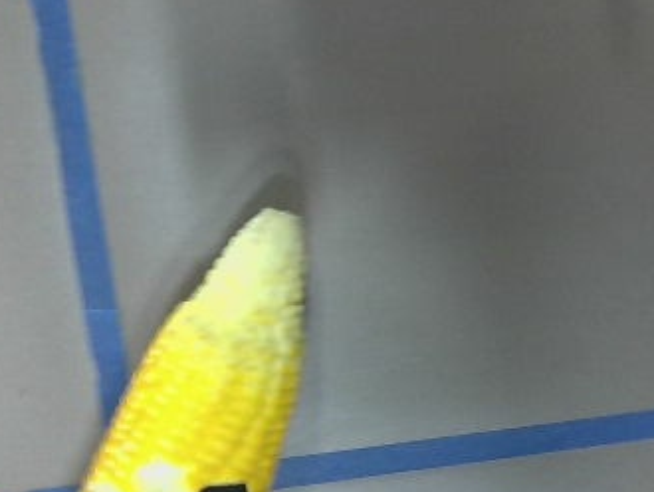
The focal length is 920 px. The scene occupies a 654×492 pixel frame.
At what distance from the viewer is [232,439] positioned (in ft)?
0.827

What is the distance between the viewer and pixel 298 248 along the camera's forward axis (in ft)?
0.844

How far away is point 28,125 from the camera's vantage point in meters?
0.277

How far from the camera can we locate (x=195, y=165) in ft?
0.915

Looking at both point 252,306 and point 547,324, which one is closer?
point 252,306

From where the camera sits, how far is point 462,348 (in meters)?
0.291

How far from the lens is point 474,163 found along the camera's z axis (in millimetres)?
277

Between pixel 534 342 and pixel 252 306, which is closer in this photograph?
pixel 252 306

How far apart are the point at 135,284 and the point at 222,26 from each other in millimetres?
81

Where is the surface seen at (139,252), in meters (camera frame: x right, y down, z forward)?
(-0.055, 0.002, 0.285)

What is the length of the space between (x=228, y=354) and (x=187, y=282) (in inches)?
1.76

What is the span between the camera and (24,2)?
268 mm

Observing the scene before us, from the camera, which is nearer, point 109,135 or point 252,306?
point 252,306

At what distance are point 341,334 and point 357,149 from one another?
58mm

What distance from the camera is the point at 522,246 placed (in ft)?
0.928

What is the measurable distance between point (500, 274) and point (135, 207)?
11.2 centimetres

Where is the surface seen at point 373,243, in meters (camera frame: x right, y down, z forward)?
(0.014, -0.001, 0.284)

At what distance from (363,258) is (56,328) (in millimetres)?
94

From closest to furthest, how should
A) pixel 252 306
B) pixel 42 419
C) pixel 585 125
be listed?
pixel 252 306
pixel 585 125
pixel 42 419

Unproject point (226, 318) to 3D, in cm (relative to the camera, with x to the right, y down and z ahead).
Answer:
(-2.6, 1.9, 25.1)

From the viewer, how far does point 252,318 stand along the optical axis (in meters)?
0.250

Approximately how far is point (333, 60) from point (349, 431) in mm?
116

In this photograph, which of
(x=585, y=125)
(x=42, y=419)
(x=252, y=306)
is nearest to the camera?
(x=252, y=306)
